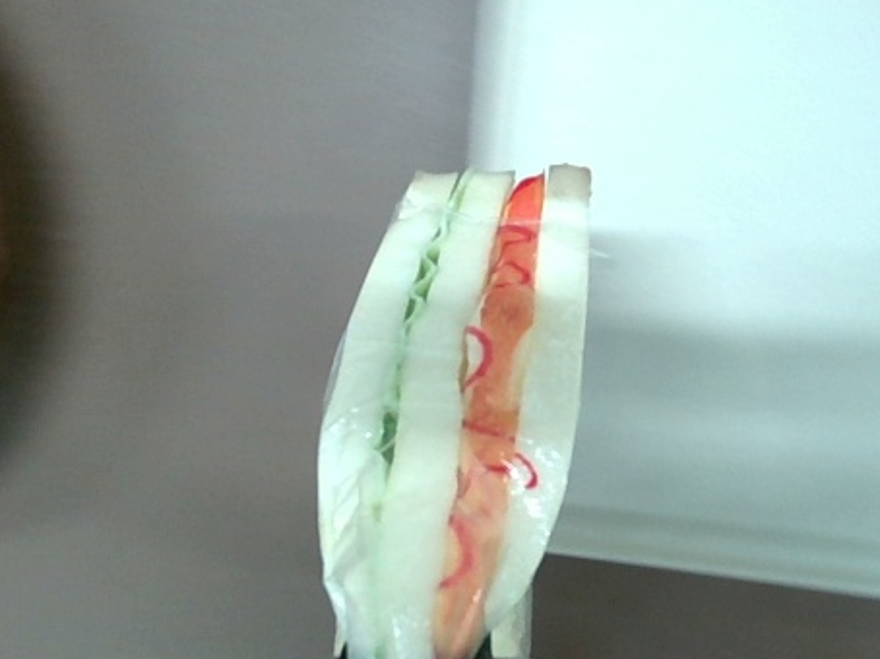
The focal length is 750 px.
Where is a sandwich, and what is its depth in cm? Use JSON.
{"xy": [452, 491], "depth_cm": 12.5}
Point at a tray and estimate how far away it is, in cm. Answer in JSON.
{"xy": [791, 239], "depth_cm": 28.0}
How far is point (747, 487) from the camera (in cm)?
30.6
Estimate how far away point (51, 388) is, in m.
0.331
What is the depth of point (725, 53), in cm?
26.7
